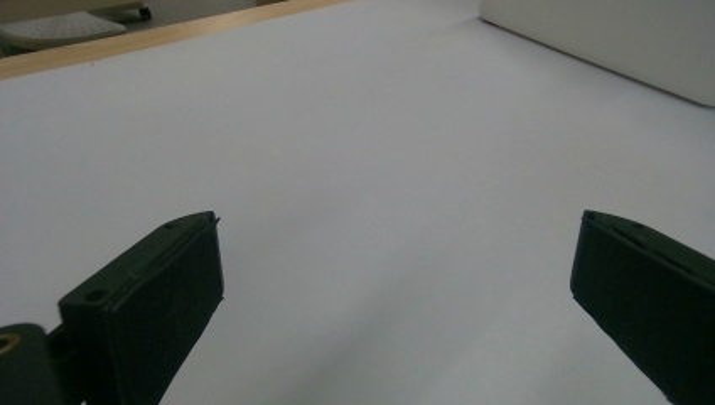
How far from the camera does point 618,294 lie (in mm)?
75

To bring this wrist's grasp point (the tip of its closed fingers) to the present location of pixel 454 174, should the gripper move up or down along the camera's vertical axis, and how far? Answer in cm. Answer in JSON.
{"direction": "up", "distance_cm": 2.6}

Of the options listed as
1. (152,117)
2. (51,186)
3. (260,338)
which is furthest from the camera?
(152,117)

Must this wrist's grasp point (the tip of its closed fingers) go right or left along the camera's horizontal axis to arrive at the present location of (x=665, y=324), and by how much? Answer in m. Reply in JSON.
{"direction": "right", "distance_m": 0.046}

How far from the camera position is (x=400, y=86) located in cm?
31.9

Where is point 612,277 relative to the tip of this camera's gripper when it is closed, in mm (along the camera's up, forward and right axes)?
(-8, -38, 44)

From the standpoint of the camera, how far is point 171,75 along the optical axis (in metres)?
0.31

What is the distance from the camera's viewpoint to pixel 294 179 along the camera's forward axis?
23.0cm

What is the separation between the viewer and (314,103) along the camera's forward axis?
29.3cm

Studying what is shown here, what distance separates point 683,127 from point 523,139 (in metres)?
0.15

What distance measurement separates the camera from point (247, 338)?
0.523ft

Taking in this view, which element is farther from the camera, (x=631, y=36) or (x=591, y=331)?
(x=631, y=36)

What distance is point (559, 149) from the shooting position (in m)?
0.27

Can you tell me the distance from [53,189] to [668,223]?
370 mm

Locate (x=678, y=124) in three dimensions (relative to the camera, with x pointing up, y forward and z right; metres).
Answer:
(0.066, 0.303, 0.268)

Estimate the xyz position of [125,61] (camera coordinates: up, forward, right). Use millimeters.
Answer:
(125, 322, -206)

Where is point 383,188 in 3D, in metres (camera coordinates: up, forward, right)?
(0.009, 0.230, 0.016)

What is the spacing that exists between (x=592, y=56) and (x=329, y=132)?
0.29 metres

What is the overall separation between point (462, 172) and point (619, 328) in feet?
0.58

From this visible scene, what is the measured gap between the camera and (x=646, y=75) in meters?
0.34

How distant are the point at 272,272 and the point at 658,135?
31.5 cm

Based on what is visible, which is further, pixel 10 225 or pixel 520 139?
pixel 520 139

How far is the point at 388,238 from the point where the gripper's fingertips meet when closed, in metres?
0.09

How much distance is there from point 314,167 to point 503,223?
0.12m

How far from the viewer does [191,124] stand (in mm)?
264

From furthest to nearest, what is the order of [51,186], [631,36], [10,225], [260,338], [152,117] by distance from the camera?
[631,36] > [152,117] > [51,186] > [10,225] > [260,338]

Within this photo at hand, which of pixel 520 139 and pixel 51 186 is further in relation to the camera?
pixel 520 139
